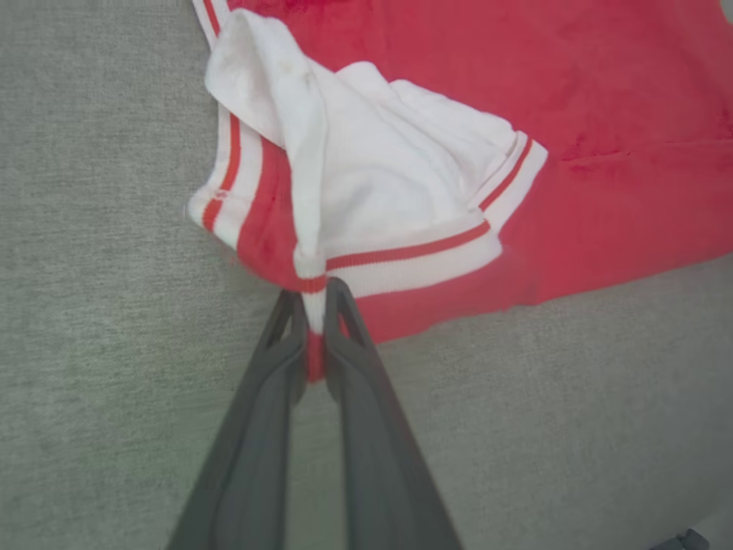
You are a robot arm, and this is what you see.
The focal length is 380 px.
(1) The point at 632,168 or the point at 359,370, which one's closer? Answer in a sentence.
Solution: Between the point at 359,370 and the point at 632,168, the lens is nearest to the point at 359,370.
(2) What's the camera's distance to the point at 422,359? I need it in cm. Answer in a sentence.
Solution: The camera's distance to the point at 422,359 comes out to 15.5 centimetres.
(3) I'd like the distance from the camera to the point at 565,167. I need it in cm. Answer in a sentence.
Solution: From the lens, the point at 565,167 is about 20.1 centimetres away.
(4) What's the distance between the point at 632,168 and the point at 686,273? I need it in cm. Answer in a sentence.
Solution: The distance of the point at 632,168 from the point at 686,273 is about 6.5 centimetres.
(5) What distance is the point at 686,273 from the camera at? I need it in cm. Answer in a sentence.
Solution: The camera is separated from the point at 686,273 by 21.7 centimetres.
